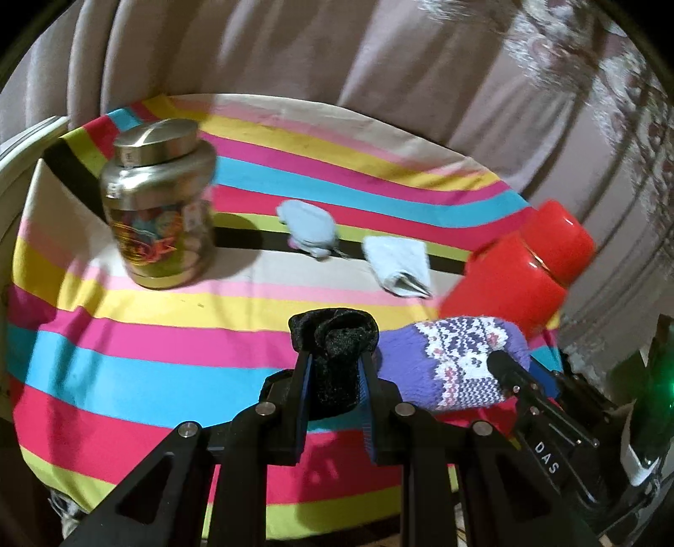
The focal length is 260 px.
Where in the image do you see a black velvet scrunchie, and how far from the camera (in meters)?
(334,341), 0.127 meters

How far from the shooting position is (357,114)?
436mm

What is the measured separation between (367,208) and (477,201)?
0.977 feet

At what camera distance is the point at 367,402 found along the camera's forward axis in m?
0.086

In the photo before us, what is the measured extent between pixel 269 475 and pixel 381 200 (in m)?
0.524

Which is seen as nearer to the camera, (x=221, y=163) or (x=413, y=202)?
(x=221, y=163)

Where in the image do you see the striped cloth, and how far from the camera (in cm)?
[126, 358], 19.4 cm

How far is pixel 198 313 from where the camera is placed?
253 millimetres

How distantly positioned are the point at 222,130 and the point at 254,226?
23.2cm

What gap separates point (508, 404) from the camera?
28.0 cm

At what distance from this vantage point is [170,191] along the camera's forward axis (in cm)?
18.5

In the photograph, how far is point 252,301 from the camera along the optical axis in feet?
0.934

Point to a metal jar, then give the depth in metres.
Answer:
(160,210), 0.190 metres

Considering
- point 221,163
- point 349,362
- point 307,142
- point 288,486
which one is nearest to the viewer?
point 349,362

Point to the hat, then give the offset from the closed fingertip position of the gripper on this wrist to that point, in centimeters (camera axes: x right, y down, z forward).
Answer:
(455, 358), offset (8.5, 1.1, 2.9)

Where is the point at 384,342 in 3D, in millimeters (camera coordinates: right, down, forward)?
(36, 36, 174)

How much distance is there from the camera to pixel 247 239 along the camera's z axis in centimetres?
34.9

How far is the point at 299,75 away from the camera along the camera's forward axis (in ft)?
1.177

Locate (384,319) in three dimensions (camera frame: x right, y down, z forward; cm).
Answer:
(6.6, 3.6, 32.0)

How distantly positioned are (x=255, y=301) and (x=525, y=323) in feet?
1.004

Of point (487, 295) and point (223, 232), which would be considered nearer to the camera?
point (487, 295)
